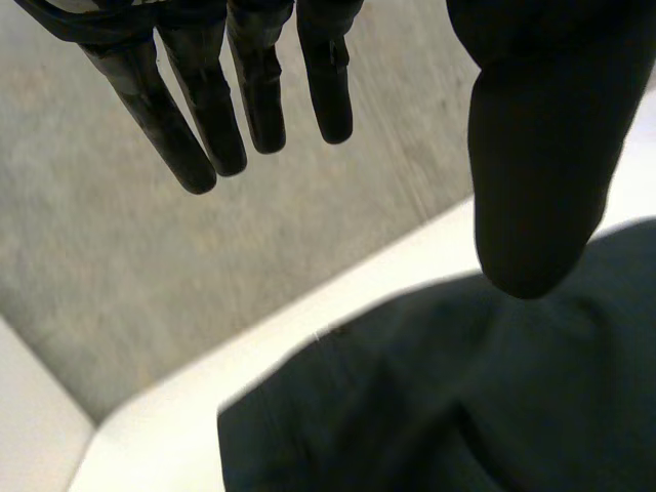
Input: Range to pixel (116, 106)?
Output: about 46.3 cm
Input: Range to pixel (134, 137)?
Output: about 47.8 cm
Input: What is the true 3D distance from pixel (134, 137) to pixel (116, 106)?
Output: about 3.9 cm
